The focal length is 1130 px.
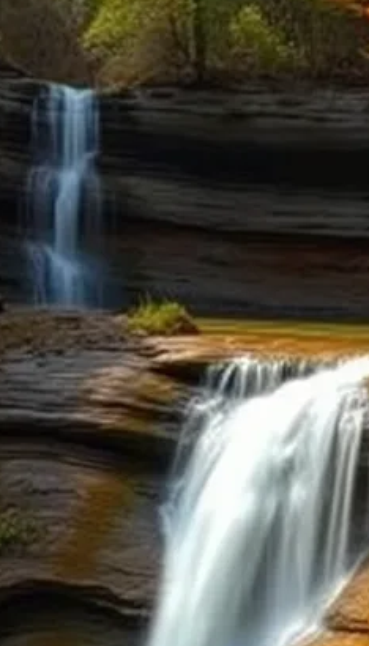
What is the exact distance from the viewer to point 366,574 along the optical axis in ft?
30.2

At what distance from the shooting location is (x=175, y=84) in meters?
24.6

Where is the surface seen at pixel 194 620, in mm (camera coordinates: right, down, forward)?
(86, 2628, 9813)

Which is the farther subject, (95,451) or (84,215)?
(84,215)

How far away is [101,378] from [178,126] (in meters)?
12.4

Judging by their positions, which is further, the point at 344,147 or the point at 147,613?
the point at 344,147

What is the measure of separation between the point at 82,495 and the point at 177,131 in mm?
13762

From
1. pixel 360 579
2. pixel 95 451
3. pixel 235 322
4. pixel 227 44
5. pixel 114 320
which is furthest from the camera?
pixel 227 44

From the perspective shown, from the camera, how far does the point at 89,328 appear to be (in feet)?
44.9

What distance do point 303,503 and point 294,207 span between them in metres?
13.5

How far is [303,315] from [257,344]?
8.98 metres

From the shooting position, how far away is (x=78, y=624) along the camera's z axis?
9.92 m

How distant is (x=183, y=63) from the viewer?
88.0 ft

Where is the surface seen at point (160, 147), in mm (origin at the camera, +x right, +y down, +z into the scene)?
(-481, -3510, 23241)

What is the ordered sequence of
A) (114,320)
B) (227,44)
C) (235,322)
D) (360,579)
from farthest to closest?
1. (227,44)
2. (235,322)
3. (114,320)
4. (360,579)

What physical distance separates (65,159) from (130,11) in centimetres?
579

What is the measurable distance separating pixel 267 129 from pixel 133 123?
2698 mm

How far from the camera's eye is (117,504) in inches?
426

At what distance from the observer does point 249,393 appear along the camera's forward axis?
1167cm

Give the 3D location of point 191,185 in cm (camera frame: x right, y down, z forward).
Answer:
(15, -276, 2315)

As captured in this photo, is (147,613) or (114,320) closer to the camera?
(147,613)

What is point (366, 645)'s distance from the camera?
27.3 feet

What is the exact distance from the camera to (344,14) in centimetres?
2934
